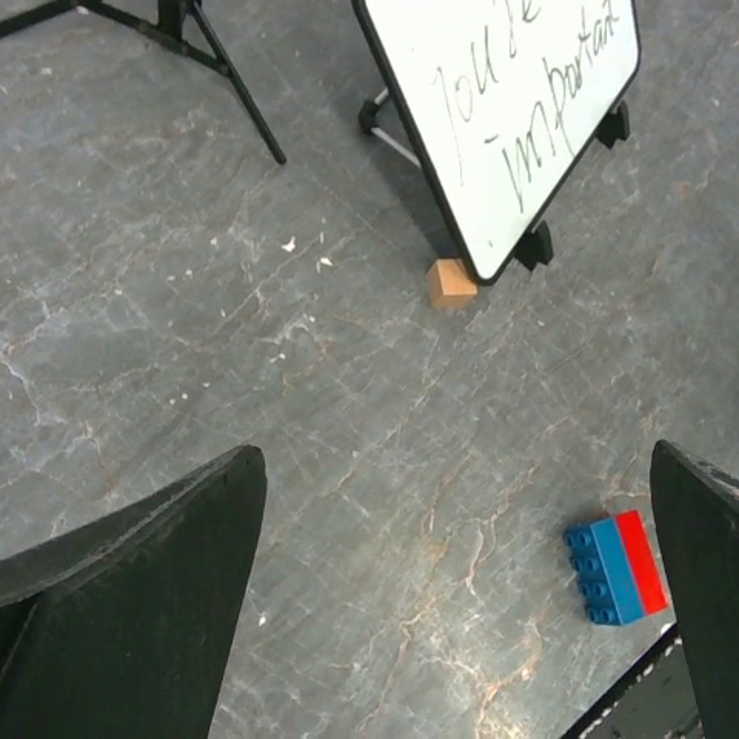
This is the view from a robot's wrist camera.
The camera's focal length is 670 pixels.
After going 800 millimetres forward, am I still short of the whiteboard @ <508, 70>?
Nope
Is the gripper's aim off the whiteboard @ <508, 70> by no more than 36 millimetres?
Nope
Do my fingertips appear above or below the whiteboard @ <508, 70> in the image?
Below
